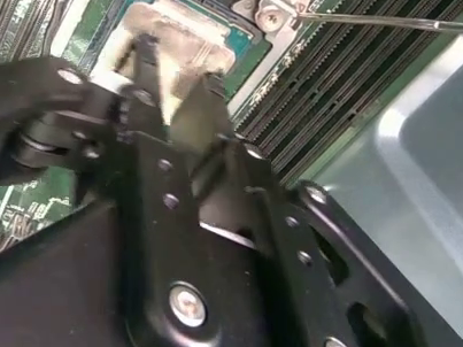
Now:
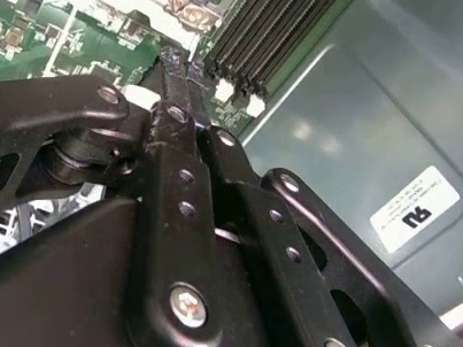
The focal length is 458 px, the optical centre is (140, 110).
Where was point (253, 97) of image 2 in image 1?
hidden
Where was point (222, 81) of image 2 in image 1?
hidden
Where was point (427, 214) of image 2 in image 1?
out of view
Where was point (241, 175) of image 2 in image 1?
on the gripper
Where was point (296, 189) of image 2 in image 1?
on the gripper
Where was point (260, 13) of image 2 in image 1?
hidden
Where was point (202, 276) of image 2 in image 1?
on the gripper
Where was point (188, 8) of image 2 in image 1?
hidden
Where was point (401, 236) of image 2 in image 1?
out of view
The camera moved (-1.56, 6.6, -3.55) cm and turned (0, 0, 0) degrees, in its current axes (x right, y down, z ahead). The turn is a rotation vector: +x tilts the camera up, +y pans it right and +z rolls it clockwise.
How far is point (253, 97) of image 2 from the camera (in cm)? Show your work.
In image 1: hidden, so can't triangulate
Estimated depth ≈ 24.2 cm
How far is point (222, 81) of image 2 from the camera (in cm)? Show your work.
In image 1: hidden, so can't triangulate
Estimated depth ≈ 23.6 cm
